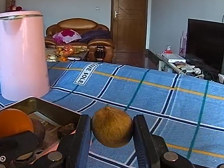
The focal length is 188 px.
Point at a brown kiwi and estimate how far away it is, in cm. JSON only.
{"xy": [112, 127], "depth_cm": 10.7}
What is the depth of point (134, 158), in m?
0.256
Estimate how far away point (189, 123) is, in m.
0.338
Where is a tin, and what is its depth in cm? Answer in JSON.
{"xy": [46, 105], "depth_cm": 33.8}
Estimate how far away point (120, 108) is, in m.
0.400
